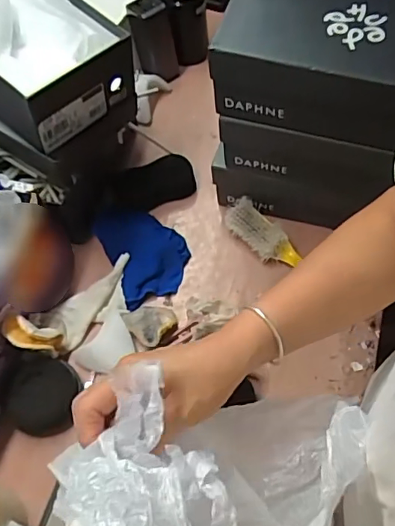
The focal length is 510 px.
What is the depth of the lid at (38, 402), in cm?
64.0
